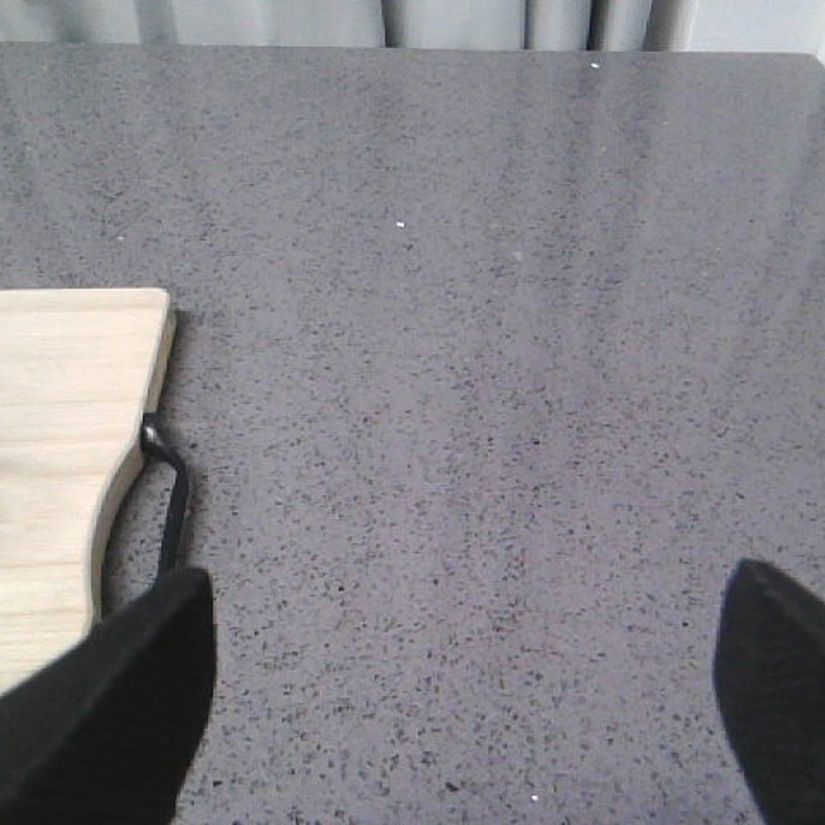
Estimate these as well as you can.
To be in line with the wooden board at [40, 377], the fingertips should slide 18.3 centimeters left.
In the gripper's forward direction, the gap from the tips to the wooden board measures 24.1 centimeters.
